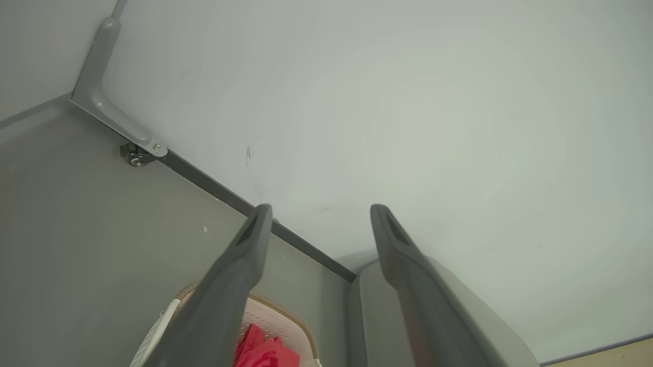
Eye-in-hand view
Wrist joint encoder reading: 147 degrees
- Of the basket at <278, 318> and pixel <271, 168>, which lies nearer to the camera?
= basket at <278, 318>
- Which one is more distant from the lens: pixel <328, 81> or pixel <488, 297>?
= pixel <488, 297>
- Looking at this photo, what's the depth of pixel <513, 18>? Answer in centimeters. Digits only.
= 42.2
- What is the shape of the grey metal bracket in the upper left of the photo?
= The bracket is bent, roughly like the letter L.
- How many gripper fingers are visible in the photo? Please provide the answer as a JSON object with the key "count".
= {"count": 2}
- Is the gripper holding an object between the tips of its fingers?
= No, there is nothing held between the tips of the gripper's fingers.
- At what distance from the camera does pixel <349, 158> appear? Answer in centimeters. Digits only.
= 60.9
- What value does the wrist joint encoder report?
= 147 degrees
